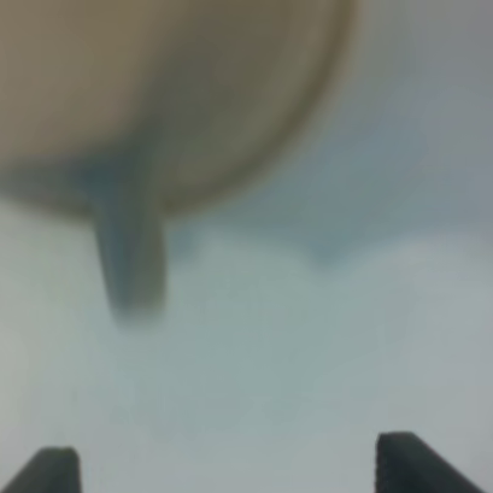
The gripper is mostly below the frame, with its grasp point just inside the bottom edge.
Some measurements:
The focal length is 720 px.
Prompt: Compute the depth of the teapot located at (88, 84) in camera coordinates. No need to be exact.
Response: Roughly 165mm.

Prompt: What left/right and up/down correction puts the teapot located at (88, 84) dead ahead of the jaws? No need to be exact.
Response: Left by 28mm / up by 55mm.

